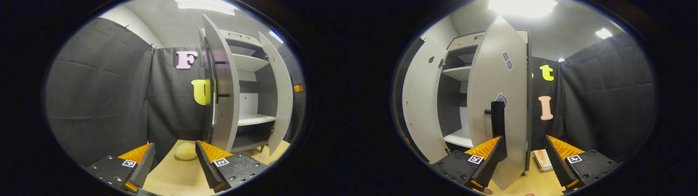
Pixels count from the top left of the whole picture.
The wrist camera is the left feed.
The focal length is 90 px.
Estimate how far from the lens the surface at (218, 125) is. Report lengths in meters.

0.285 m

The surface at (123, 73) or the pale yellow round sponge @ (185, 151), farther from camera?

The surface at (123, 73)

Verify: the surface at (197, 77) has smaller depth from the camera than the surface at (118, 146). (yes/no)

No

